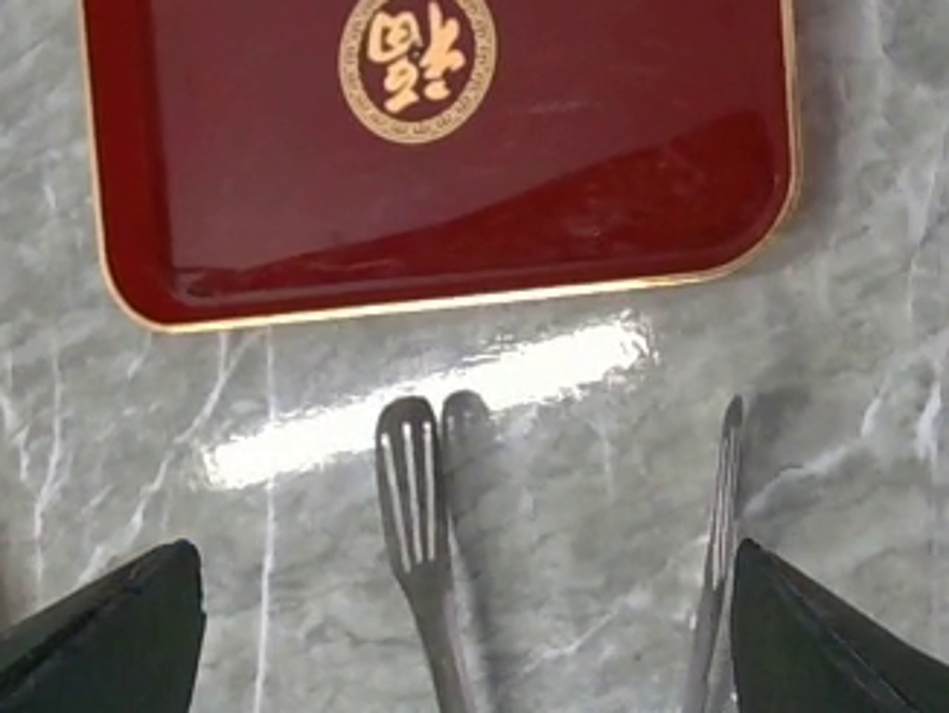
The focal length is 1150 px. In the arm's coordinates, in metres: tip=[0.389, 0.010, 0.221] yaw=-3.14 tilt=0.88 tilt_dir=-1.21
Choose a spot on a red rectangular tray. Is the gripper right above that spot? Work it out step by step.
Red rectangular tray: pixel (441, 24)
Spot straight below the gripper: (762, 452)
Offset right in the image ≈ -0.102 m
Offset up in the image ≈ 0.134 m
Image right, in the arm's axes = (cos(yaw), sin(yaw)) = (cos(-3.14), sin(-3.14)) = (-1.000, -0.002)
Image up, in the arm's axes = (-sin(yaw), cos(yaw)) = (0.002, -1.000)
Move = offset right · image right + offset up · image up = -0.102 · (-1.000, -0.002) + 0.134 · (0.002, -1.000) = (0.102, -0.134) m
New position = tip + move = (0.389, 0.010) + (0.102, -0.134) = (0.491, -0.124) m
Length of the move = √(0.102² + (-0.134)²) = 0.168 m
Lined up (within 0.02 m)? 0.168 ≥ 0.02, so no
